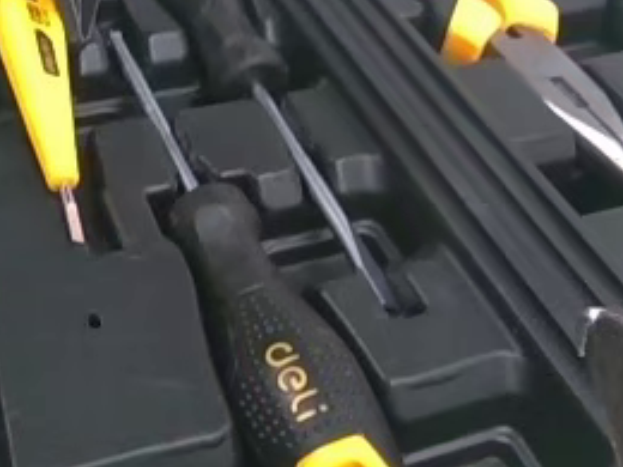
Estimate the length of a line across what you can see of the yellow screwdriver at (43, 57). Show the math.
Physical span ≈ 1.6 cm
Opposite edges: (5, 68), (68, 51)
Span in the image = √((68 − 5)² + (68 − 51)²) = 65 px
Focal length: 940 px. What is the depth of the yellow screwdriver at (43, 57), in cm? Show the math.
Distance = focal length × physical span / span in the image = 940 × 1.6 / 65 = 23.1 cm
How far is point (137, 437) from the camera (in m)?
0.165
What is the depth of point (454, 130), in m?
0.218
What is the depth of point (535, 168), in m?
0.222
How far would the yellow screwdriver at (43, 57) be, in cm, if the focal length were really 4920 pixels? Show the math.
Distance = focal length × physical span / span in the image = 4920 × 1.6 / 65 = 121.1 cm
